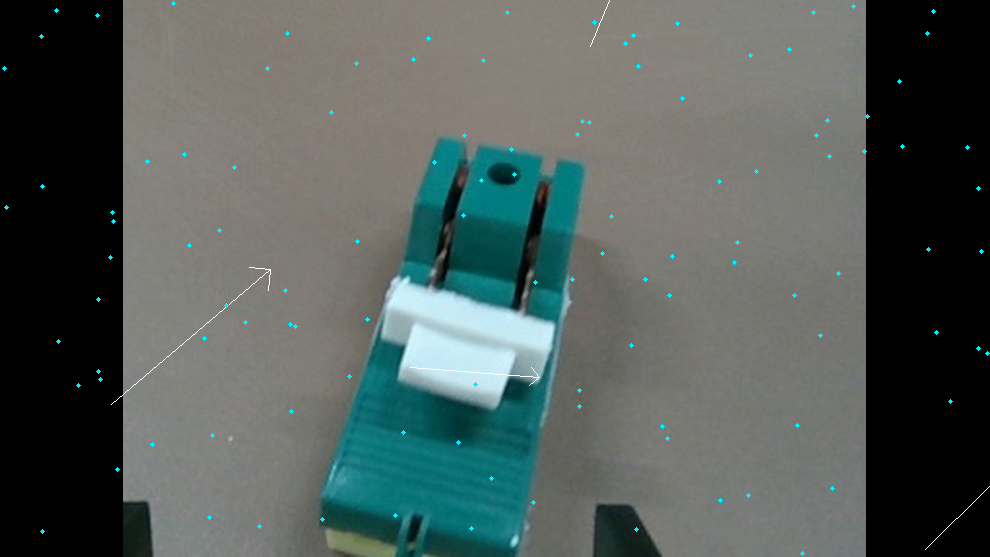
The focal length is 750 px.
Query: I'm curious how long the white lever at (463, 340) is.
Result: about 3.8 centimetres
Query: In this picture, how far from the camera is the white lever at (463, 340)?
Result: about 16.5 centimetres
